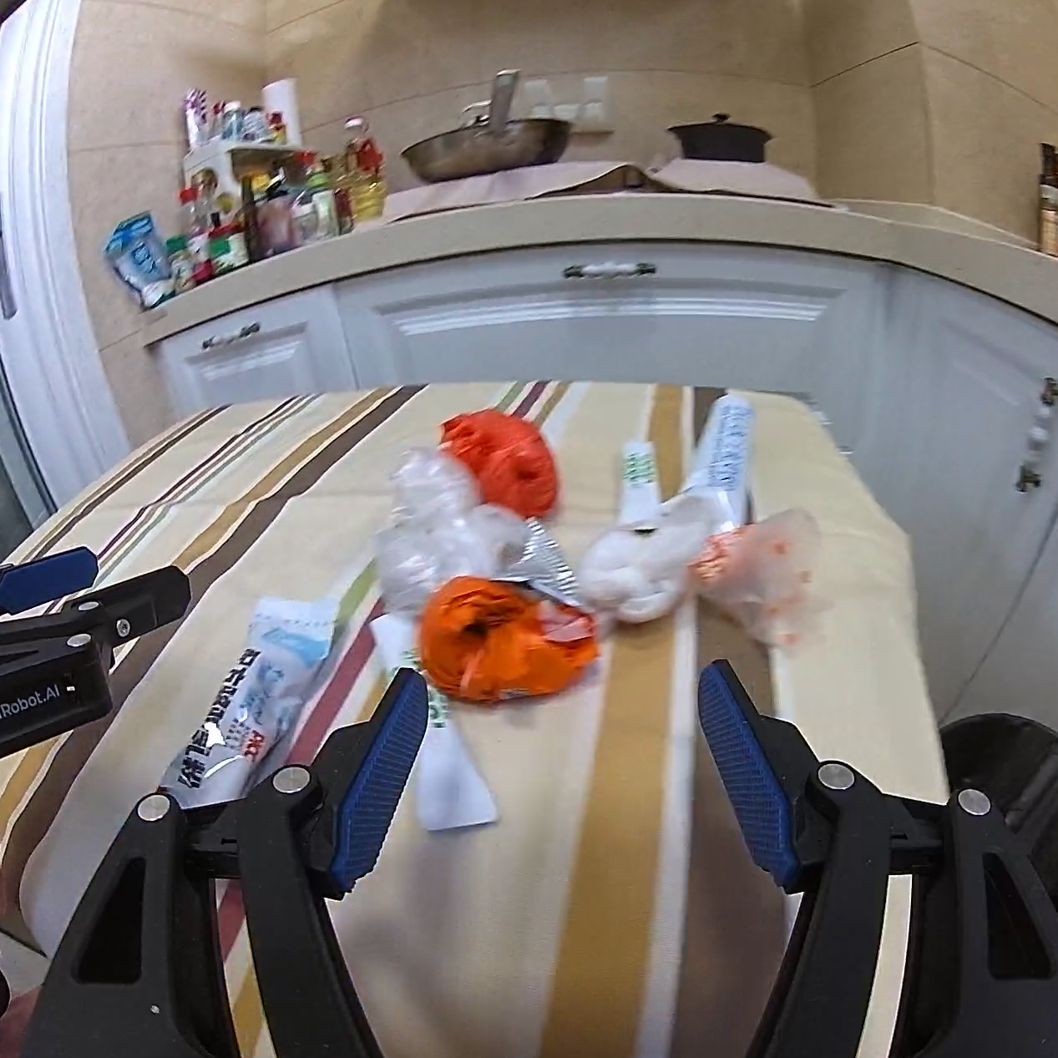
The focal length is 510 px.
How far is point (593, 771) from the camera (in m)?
0.150
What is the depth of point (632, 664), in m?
0.184
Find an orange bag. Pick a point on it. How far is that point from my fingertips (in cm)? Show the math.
Where the fingertips would meet: at (565, 689), depth: about 12.9 cm
Orange bag: at (492, 640), depth: about 16.6 cm
Ahead = object depth - fingertip depth = 16.6 - 12.9 = 3.7 cm
Right of the fingertips: about -2.4 cm
Down from the fingertips: about -0.6 cm
Distance = sqrt(ahead^2 + right^2 + down^2) = sqrt(3.7^2 + (-2.4)^2 + (-0.6)^2) = 4.5 cm
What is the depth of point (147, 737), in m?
0.159
